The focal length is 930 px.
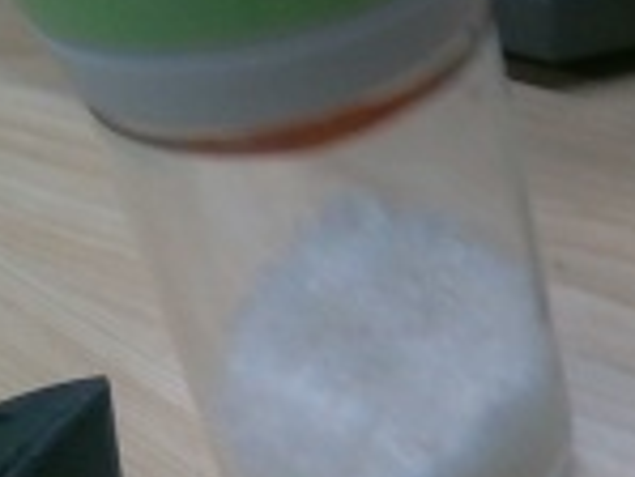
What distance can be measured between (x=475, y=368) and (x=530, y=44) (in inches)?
5.98

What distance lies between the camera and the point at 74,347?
22.7 cm

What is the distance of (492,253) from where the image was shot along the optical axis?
129 mm

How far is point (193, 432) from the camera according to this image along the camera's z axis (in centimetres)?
20.0

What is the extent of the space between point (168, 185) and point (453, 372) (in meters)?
0.047

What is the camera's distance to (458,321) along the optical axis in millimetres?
128

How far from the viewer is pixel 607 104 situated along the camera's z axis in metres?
0.249

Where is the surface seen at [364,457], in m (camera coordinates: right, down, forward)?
(0.007, 0.032, 0.135)

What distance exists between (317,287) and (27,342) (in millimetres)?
133

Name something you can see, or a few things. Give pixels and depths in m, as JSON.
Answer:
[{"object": "jar", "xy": [385, 364], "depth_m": 0.127}]

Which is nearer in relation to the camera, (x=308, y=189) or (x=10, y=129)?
(x=308, y=189)

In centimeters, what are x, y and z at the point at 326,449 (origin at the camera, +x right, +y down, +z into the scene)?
(0.1, 3.1, 13.5)

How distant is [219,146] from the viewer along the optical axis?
4.33 inches

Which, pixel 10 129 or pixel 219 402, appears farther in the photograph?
pixel 10 129

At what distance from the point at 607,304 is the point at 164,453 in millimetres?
100

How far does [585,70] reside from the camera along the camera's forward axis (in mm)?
264

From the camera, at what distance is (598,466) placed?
0.170 meters
